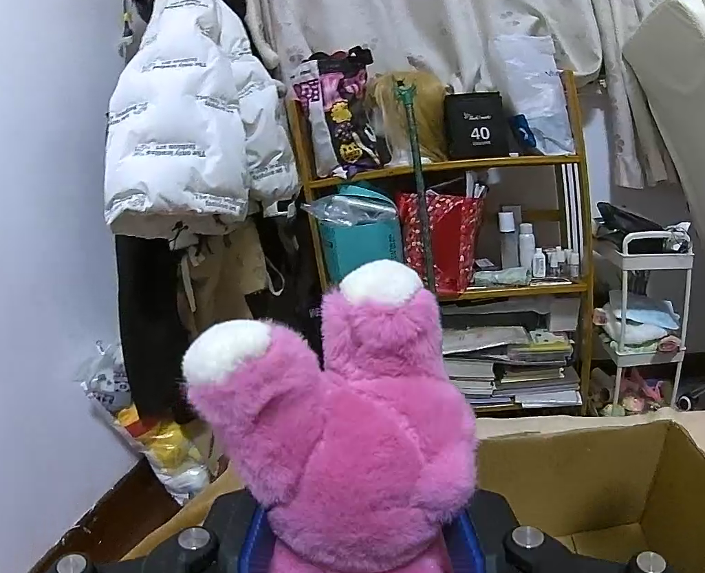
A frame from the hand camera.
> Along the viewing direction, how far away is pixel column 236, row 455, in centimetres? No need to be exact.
From the viewpoint of this photo, pixel column 236, row 455 is 8 cm away.
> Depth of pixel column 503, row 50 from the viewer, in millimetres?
Pixel column 503, row 50 lies at roughly 900 mm from the camera.
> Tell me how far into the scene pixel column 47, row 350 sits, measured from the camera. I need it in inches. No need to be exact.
Pixel column 47, row 350 is at a depth of 33 in.
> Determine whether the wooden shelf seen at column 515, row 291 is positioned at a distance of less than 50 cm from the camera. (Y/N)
N.
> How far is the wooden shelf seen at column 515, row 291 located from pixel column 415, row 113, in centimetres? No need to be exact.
Going straight from the wooden shelf seen at column 515, row 291 to pixel column 415, row 113 covers 50 cm.
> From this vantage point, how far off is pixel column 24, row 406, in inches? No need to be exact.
The distance from the camera to pixel column 24, row 406 is 30 in.
